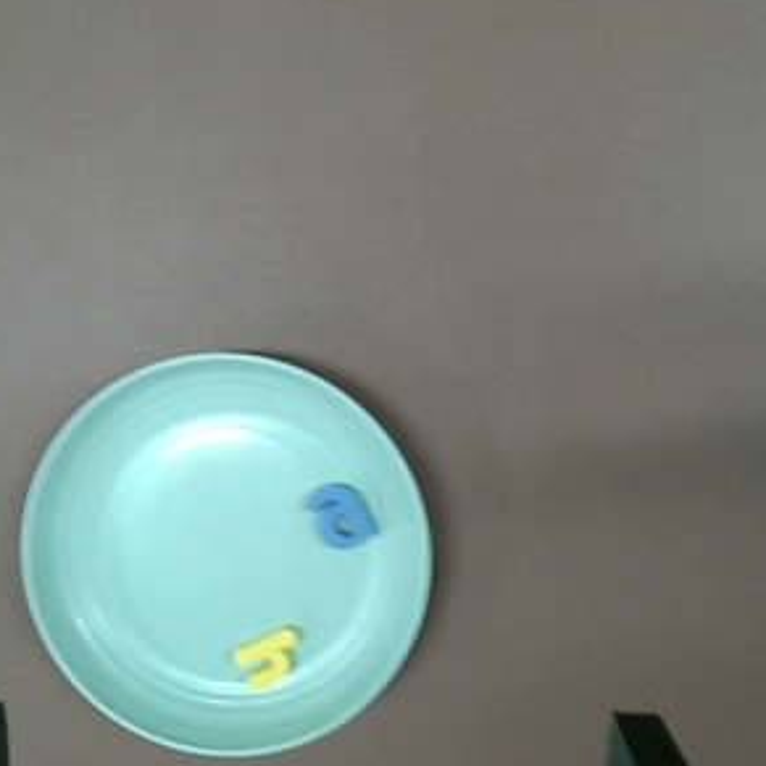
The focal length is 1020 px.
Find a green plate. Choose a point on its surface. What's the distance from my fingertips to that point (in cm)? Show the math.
Where the fingertips would meet: at (309, 762), depth ≈ 16.4 cm
Green plate: at (222, 525), depth ≈ 51.8 cm
Forward = object depth − fingertip depth = 51.8 − 16.4 = 35.4 cm
Right of the fingertips ≈ -6.6 cm
Down from the fingertips ≈ 1.3 cm
Total distance = √(forward² + right² + down²) = √(35.4² + (-6.6)² + 1.3²) = 36.0 cm
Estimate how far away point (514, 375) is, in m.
0.51
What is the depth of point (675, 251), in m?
0.50
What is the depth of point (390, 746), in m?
0.53
